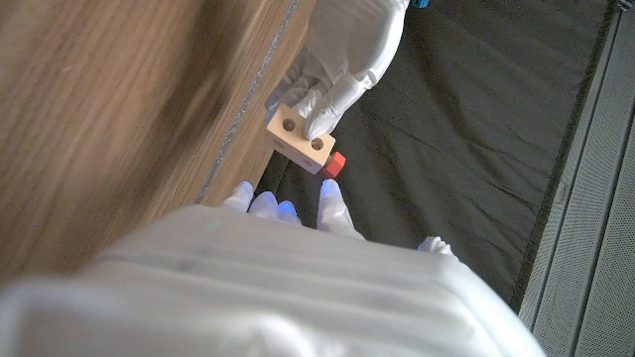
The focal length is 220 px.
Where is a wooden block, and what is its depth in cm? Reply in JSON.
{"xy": [308, 153], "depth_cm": 20.7}
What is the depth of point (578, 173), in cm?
125.1
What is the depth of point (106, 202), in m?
0.22
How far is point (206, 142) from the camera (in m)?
0.33
